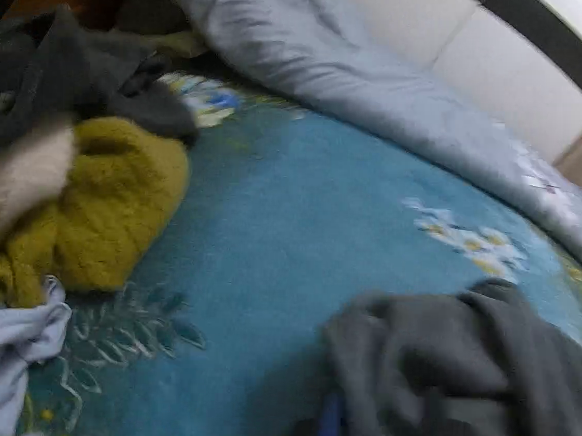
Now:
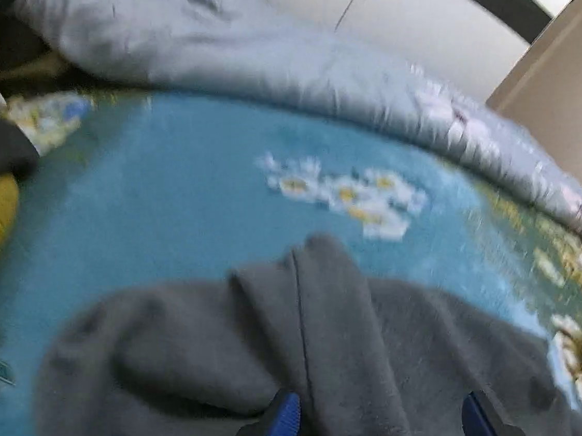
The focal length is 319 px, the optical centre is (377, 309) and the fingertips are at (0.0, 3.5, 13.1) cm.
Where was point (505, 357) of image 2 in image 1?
out of view
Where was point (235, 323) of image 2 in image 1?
[478, 335]
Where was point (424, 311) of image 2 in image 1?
[563, 347]
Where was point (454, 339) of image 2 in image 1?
[579, 365]
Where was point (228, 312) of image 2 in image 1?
[472, 326]
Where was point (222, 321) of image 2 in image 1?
[470, 332]
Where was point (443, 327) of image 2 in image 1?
[573, 360]
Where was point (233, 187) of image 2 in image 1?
[393, 219]
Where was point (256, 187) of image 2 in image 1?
[408, 224]
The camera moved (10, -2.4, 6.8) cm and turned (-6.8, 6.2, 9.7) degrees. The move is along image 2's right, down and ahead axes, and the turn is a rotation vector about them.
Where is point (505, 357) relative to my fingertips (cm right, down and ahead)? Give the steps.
In image 1: out of view, so can't triangulate
Depth ≈ 18.9 cm
Right of the camera ≈ 8.1 cm
Down from the camera ≈ 3.0 cm
Offset = (right, down, depth) − fingertips = (8.1, 3.0, 18.9) − (0.0, 3.5, 13.1) = (8.1, -0.5, 5.8) cm
Between the fingers? no
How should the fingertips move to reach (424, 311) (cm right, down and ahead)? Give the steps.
In image 1: (563, 347)
Lens distortion: too large to triangulate
Depth ≈ 17.8 cm
Right of the camera = (x − centre x) × depth ÷ focal length = (424 − 377) × 17.8 ÷ 319 = 2.6 cm
Down from the camera = (y − centre y) × depth ÷ focal length = (311 − 309) × 17.8 ÷ 319 = 0.1 cm
Offset = (right, down, depth) − fingertips = (2.6, 0.1, 17.8) − (0.0, 3.5, 13.1) = (2.6, -3.4, 4.7) cm
Between the fingers? no
